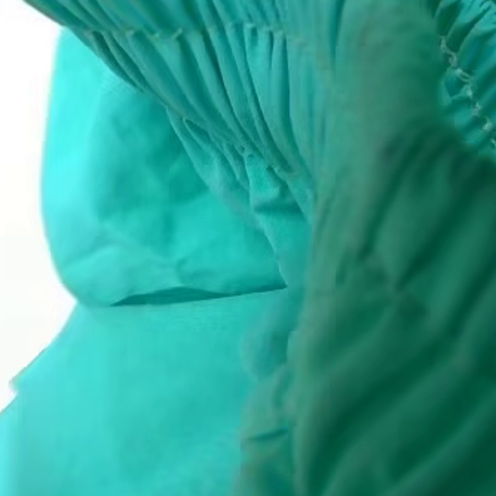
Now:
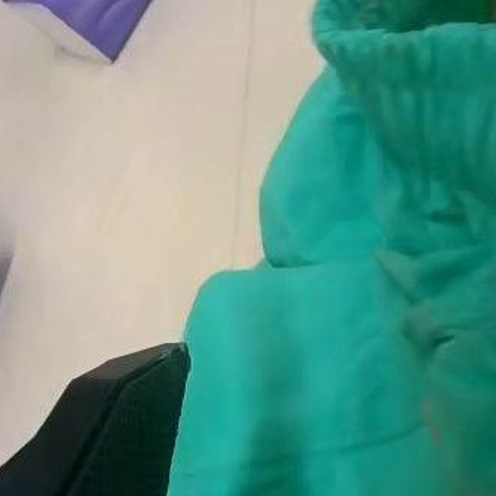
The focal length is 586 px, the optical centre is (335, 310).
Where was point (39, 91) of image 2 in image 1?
out of view
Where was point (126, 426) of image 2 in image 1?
on the gripper
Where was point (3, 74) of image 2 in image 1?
out of view
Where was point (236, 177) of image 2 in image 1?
hidden
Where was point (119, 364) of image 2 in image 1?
on the gripper
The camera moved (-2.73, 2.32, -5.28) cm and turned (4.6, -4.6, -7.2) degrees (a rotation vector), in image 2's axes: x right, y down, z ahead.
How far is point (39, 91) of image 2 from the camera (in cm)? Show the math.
Match in image 1: out of view, so can't triangulate
Estimated depth ≈ 48.0 cm
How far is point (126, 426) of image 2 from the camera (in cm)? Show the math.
Match in image 1: it moves with the camera, so can't triangulate
Estimated depth ≈ 7.5 cm
